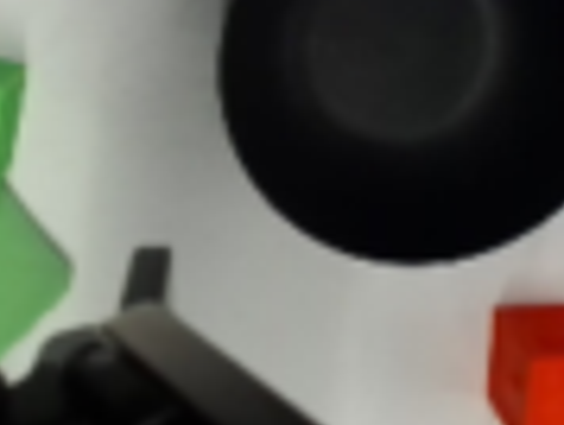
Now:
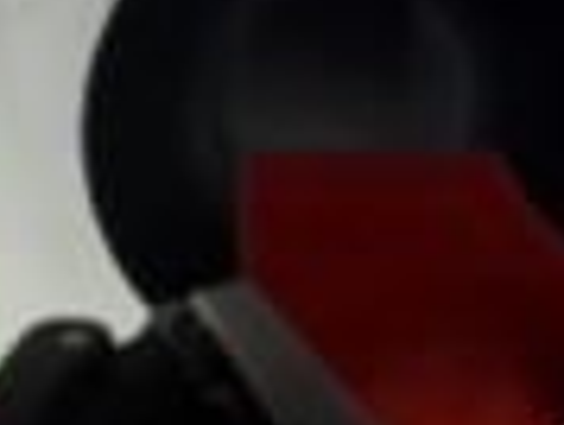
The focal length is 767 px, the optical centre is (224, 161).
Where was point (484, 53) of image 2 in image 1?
[510, 28]
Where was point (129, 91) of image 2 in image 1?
out of view
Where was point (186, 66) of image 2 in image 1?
out of view
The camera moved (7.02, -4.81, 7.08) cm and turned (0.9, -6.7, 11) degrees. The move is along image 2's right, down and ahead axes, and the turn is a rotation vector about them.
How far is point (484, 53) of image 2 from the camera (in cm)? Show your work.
Match in image 1: (510, 28)
Lens distortion: small
Corrected for the turn = (510, 28) rotated by (-0.9, 6.7, -11) degrees = (584, -29)
Parallax in x = 584 - 484 = 100 px
Pixels from centre = 584 - 224 = 360 px
Depth = (focal length * move right - pixels from centre * move ahead) / parallax = (767 * 7.02 - 360 * 7.08) / 100 = (5384.34 - 2548.8) / 100 = 2835.54 / 100 = 28.4 cm
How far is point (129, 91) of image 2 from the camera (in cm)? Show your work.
Match in image 1: out of view, so can't triangulate
Estimated depth ~ 26.0 cm
